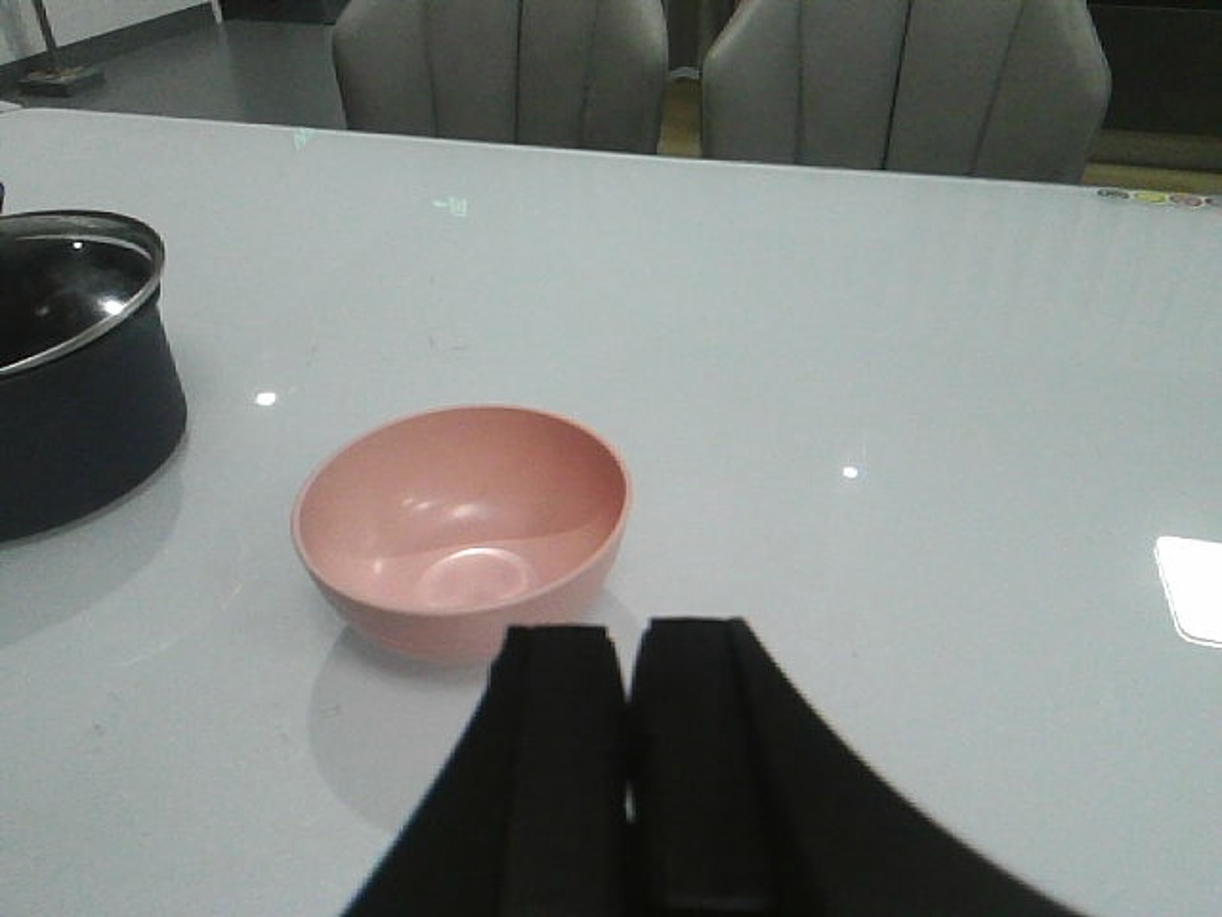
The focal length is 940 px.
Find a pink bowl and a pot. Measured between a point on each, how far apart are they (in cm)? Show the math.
Pink bowl: pixel (461, 524), depth ≈ 43.6 cm
Pot: pixel (90, 392), depth ≈ 42.9 cm
Difference across the image ≈ 17.7 cm
Depth difference = 43.6 - 42.9 = 0.7 cm
Total distance = √(difference across the image² + depth difference²) = √(17.7² + 0.7²) = 17.7 cm
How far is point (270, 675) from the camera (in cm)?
38.5
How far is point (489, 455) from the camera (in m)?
0.441
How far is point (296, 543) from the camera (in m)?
0.356
